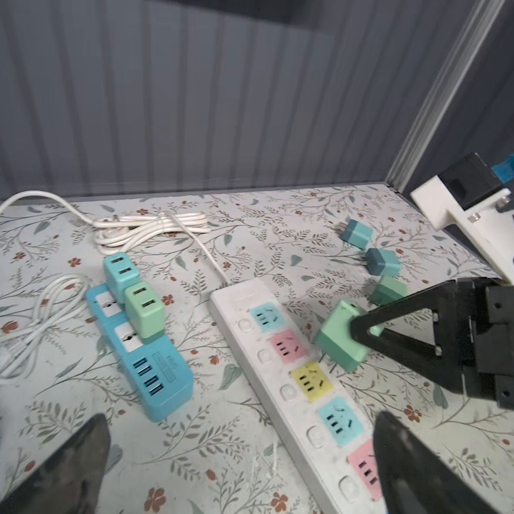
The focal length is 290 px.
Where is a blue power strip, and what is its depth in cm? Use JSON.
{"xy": [154, 368], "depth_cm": 28.7}
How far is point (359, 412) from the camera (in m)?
0.290
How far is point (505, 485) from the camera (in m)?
0.292
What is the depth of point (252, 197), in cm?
60.9
